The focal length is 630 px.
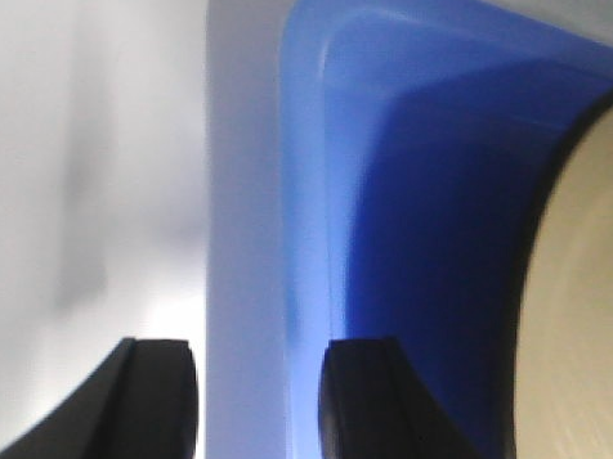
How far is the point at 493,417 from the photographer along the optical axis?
12.7cm

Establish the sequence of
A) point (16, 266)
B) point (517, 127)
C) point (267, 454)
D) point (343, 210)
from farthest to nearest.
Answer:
point (517, 127), point (343, 210), point (16, 266), point (267, 454)

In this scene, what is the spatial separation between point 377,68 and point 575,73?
7.1 centimetres

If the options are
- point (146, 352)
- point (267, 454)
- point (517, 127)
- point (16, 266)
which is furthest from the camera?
point (517, 127)

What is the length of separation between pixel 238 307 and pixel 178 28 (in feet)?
0.261

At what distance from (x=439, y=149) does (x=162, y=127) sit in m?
0.089

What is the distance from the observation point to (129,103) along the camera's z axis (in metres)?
0.175

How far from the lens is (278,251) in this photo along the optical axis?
0.141 m

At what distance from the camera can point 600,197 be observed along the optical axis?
196 millimetres

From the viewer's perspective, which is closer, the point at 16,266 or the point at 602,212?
the point at 16,266

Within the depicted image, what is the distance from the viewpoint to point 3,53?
166 mm

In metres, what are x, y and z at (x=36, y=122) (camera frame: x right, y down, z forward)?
(-0.073, -0.029, 0.169)

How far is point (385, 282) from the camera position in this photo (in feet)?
0.627

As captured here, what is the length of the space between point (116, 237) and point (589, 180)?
0.435 ft

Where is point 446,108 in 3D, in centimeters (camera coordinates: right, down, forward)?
(4.5, -4.0, 21.3)

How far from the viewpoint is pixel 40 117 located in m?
0.170

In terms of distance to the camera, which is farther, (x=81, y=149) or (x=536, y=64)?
(x=536, y=64)

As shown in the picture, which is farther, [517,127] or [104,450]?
[517,127]

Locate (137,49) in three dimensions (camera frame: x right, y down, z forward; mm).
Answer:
(-47, -50, 175)

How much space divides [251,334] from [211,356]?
0.71 inches

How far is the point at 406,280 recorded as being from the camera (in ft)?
0.644

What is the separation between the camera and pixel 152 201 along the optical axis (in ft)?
0.585

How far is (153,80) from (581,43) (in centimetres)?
15.0
